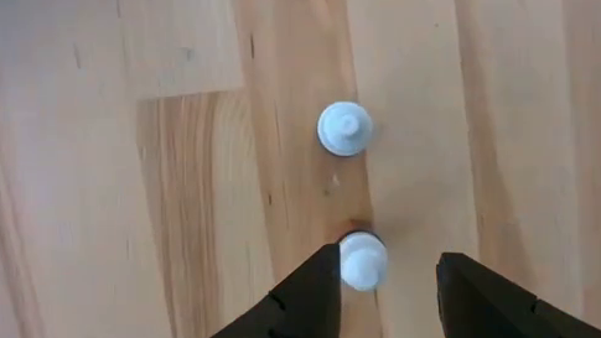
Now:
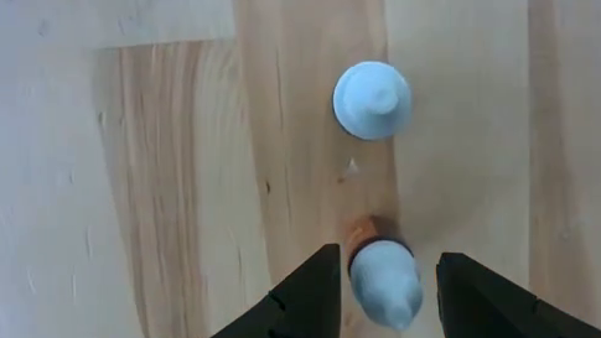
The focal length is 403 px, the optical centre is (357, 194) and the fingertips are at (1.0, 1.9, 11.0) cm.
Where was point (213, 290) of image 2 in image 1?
[227, 284]
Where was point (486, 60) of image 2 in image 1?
[432, 97]
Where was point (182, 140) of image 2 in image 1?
[204, 166]
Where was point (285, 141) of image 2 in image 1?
[282, 164]
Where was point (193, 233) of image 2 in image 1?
[212, 239]
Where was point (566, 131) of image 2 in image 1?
[498, 147]
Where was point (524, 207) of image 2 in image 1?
[472, 207]
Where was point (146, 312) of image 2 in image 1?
[173, 303]
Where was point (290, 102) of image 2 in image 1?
[286, 133]
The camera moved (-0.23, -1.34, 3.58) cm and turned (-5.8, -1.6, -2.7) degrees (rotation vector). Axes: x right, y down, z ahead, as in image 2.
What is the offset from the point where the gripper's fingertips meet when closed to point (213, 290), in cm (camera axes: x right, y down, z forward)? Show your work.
Same point in image 1: (227, 284)
Lens distortion: small
Corrected for the turn = (227, 284) rotated by (5.8, 1.6, 2.7) degrees = (238, 236)
Parallax in y = 236 - 290 = -54 px
Pixels from centre = 236 - 194 = 42 px
Depth = (focal length * move down - pixels from centre * move ahead) / parallax = (403 * (-1.34) - 42 * 3.58) / (-54) = (-540.02 - 150.36) / (-54) = -690.38 / (-54) = 12.8 cm
Right of the camera = (x - centre x) * depth / focal length = (213 - 357) * 12.8 / 403 = -4.6 cm
Down from the camera = (y - centre y) * depth / focal length = (290 - 194) * 12.8 / 403 = 3.0 cm
Offset = (right, down, depth) - fingertips = (-4.6, 3.0, 12.8) - (1.0, 1.9, 11.0) = (-5.6, 1.1, 1.8) cm
Between the fingers? no
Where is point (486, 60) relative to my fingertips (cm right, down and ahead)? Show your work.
Same point in image 1: (432, 97)
Lens distortion: small
Corrected for the turn = (432, 97) rotated by (5.8, 1.6, 2.7) degrees = (452, 56)
Parallax in x = 452 - 486 = -34 px
Pixels from centre = 452 - 357 = 95 px
Depth = (focal length * move right - pixels from centre * move ahead) / parallax = (403 * (-0.23) - 95 * 3.58) / (-34) = (-92.69 - 340.1) / (-34) = -432.79 / (-34) = 12.7 cm
Right of the camera = (x - centre x) * depth / focal length = (486 - 357) * 12.7 / 403 = 4.1 cm
Down from the camera = (y - centre y) * depth / focal length = (60 - 194) * 12.7 / 403 = -4.2 cm
Offset = (right, down, depth) - fingertips = (4.1, -4.2, 12.7) - (1.0, 1.9, 11.0) = (3.1, -6.1, 1.7) cm
Between the fingers? no
